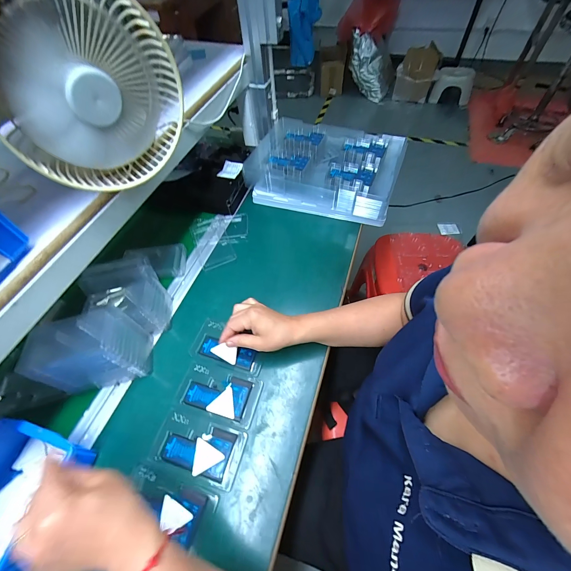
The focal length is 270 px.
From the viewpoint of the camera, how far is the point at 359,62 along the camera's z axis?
1920 millimetres

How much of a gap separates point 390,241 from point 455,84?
5.649 feet

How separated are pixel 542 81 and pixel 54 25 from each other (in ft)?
7.996

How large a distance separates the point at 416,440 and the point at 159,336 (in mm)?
447

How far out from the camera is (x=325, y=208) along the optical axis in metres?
0.629

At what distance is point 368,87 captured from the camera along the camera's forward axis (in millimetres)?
2057

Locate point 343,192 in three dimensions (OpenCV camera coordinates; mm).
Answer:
(124, -196, 580)

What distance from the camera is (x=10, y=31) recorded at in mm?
251

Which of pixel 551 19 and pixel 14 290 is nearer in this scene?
pixel 14 290

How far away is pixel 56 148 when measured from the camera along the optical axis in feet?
0.995

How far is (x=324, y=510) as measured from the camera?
19.13 inches

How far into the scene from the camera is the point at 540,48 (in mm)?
1528

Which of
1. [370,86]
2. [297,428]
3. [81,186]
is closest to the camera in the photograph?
[81,186]

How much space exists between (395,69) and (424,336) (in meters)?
2.372

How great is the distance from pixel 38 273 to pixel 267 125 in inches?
26.28

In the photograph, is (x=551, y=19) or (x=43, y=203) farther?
(x=551, y=19)

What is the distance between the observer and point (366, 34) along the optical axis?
1.705m

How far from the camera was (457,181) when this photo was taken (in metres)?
1.603

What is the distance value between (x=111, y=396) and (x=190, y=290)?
225 millimetres

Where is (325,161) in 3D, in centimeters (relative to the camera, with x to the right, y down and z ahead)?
(10.3, -32.0, 71.0)

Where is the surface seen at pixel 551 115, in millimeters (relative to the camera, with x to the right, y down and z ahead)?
(1556, -995, 1600)

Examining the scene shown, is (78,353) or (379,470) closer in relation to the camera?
(379,470)

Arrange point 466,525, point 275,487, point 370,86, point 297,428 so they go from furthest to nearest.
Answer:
point 370,86
point 297,428
point 275,487
point 466,525
